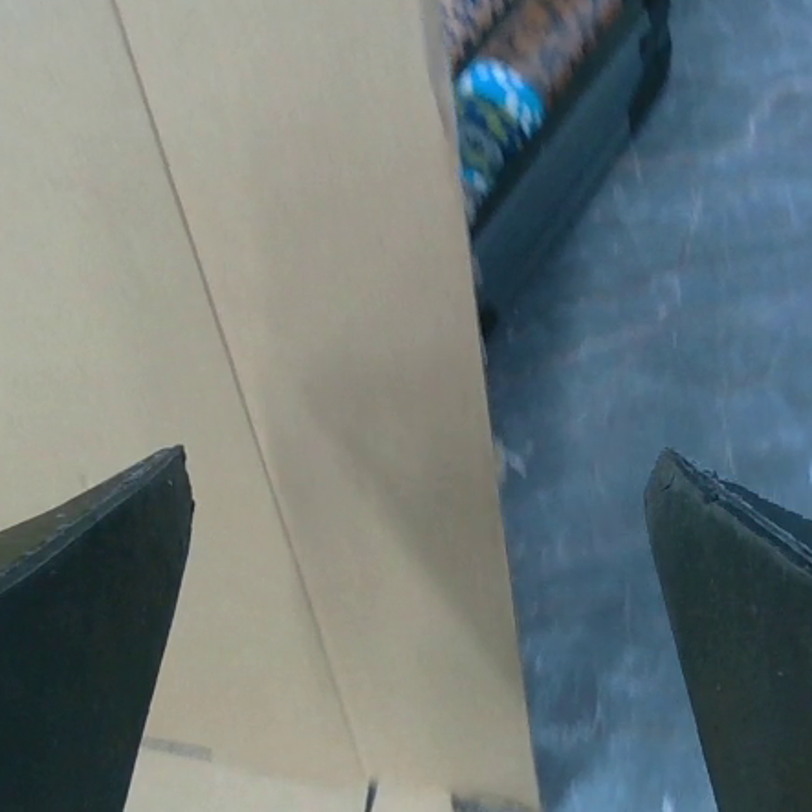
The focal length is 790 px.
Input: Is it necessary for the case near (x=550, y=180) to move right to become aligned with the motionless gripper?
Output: nope
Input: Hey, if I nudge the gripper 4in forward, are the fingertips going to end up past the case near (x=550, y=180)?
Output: nope
